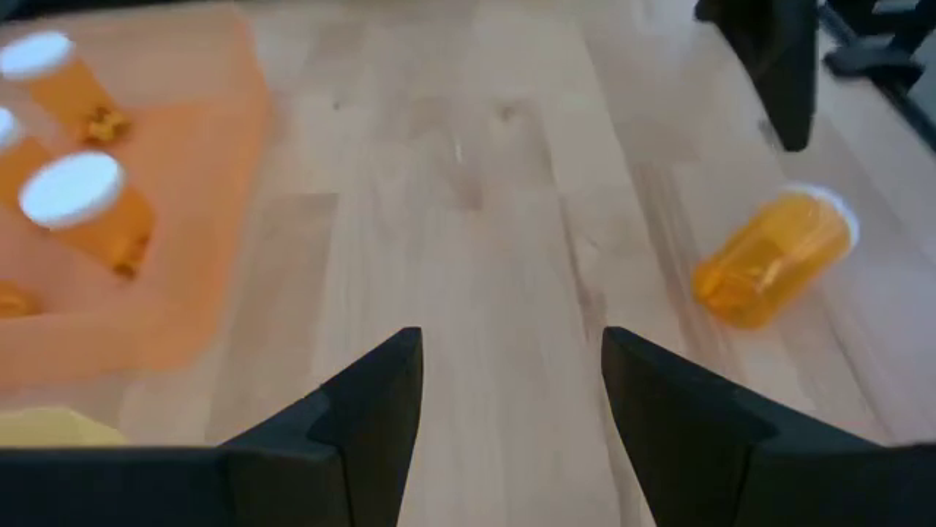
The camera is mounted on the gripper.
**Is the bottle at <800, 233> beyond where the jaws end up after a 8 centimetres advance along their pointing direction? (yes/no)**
Yes

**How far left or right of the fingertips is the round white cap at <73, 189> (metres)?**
Roughly 0.206 metres to the left.

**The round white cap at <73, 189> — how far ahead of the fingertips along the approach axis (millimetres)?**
Looks like 131 millimetres.

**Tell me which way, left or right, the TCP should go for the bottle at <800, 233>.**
Hmm, right.

